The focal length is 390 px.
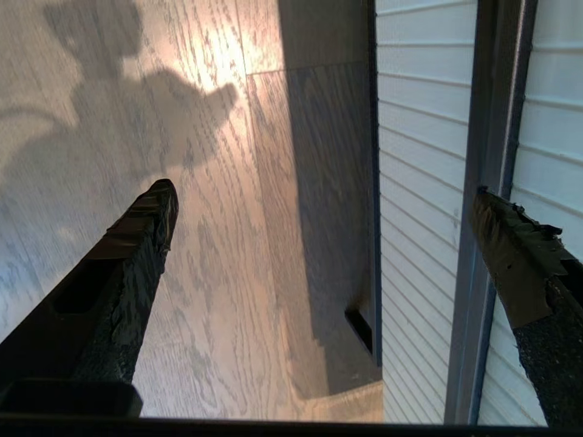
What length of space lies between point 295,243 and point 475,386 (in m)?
0.276

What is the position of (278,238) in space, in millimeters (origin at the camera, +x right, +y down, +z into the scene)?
(-16, 24, 479)

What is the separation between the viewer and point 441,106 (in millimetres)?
233

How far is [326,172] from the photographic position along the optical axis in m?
0.463

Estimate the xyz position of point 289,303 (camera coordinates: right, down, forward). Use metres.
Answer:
(-0.002, 0.114, 0.520)

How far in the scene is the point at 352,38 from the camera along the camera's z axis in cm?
41.4

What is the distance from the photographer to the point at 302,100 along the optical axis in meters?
0.423

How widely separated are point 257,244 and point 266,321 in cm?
11.7

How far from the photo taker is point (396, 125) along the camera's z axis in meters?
0.295

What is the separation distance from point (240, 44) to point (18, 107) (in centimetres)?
21.5

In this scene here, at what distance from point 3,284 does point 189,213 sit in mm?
209

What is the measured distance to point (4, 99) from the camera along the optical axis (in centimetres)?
35.1

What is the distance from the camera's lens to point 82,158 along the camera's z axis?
0.387 metres

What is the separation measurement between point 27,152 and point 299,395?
0.478 m

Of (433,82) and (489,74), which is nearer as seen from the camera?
(489,74)

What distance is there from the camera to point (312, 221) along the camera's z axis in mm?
482

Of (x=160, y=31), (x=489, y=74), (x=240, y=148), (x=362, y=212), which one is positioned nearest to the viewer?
(x=489, y=74)

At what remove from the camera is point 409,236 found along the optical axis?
30.7 centimetres

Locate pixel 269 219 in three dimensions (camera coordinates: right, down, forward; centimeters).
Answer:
(-2.6, 0.1, 46.6)

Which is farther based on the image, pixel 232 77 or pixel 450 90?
pixel 232 77

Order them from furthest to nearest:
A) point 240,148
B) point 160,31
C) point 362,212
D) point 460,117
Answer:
point 362,212, point 240,148, point 160,31, point 460,117

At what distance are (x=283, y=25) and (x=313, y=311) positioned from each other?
354 millimetres

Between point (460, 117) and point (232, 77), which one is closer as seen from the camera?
point (460, 117)
